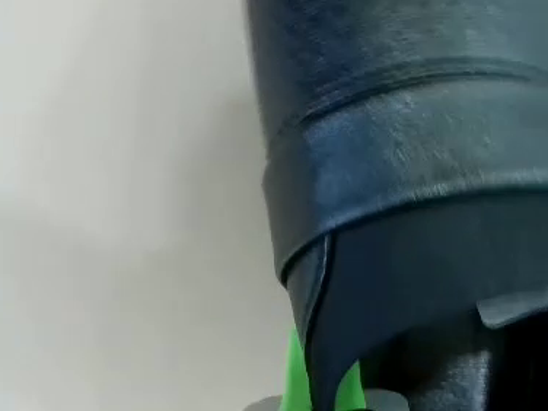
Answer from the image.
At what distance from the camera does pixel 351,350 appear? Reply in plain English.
The scene depth at pixel 351,350 is 91 mm.

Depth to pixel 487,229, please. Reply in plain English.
Seen from the camera, pixel 487,229 lies at a depth of 81 mm.

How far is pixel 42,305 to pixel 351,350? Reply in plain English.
A string stretched from pixel 42,305 to pixel 351,350 would measure 162 mm.

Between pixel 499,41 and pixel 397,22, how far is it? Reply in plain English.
The direct distance between pixel 397,22 and pixel 499,41 works out to 19 mm.

